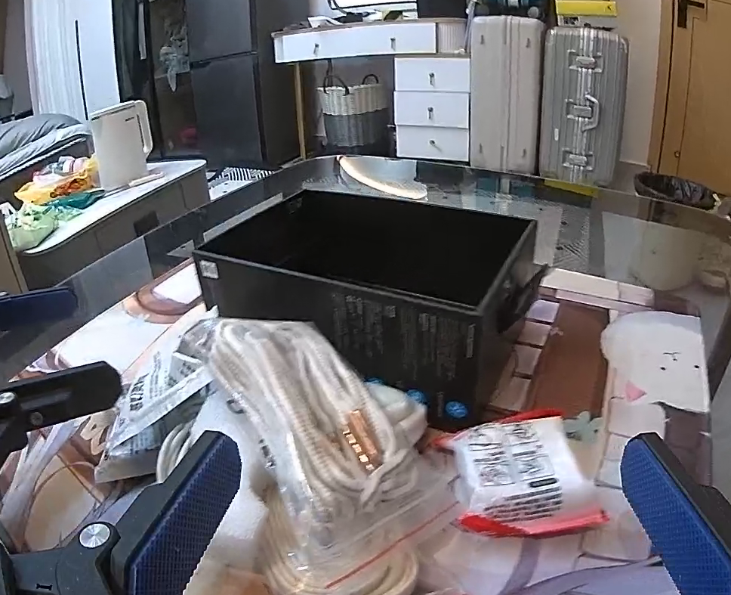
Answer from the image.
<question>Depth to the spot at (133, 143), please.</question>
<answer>109.7 cm.</answer>
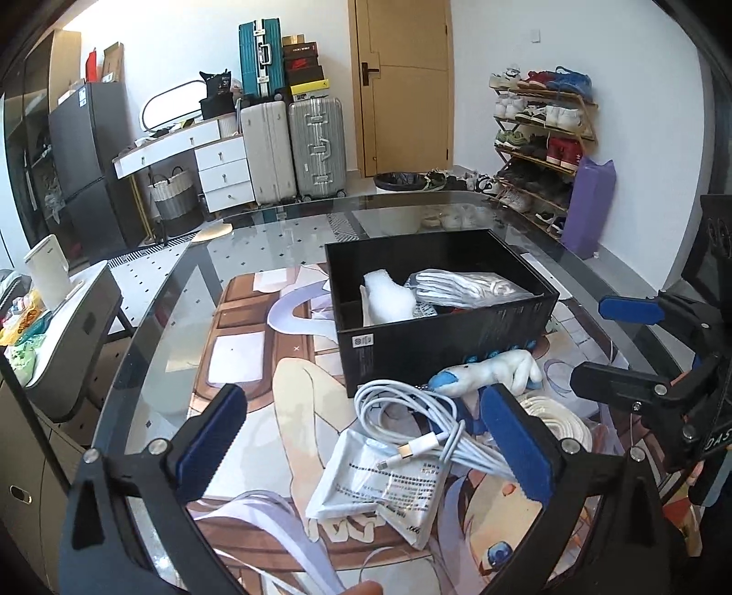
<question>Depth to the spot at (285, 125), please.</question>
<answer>145.2 cm.</answer>
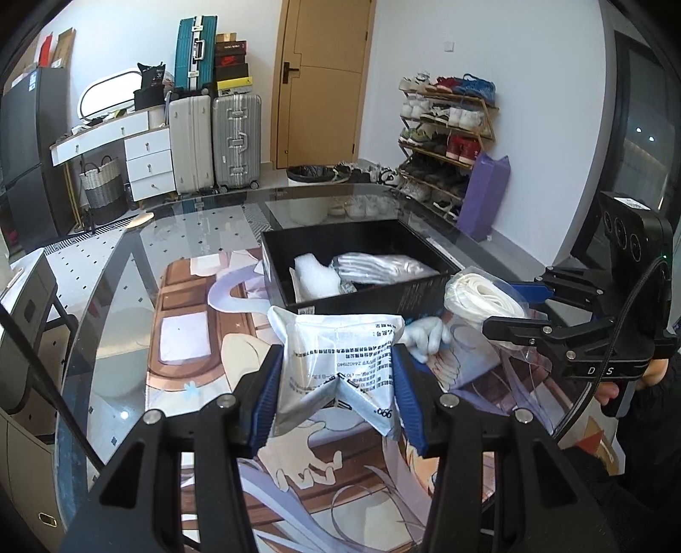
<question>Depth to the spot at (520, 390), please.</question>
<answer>21.1 cm.</answer>
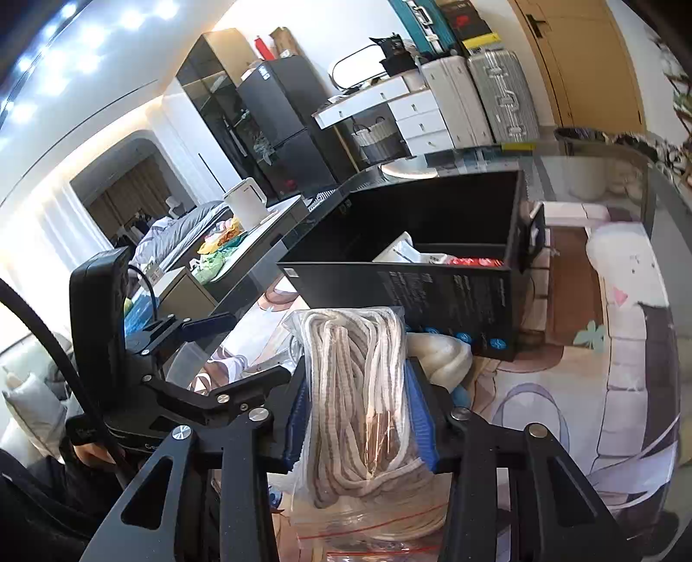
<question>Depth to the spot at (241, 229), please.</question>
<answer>122.6 cm.</answer>
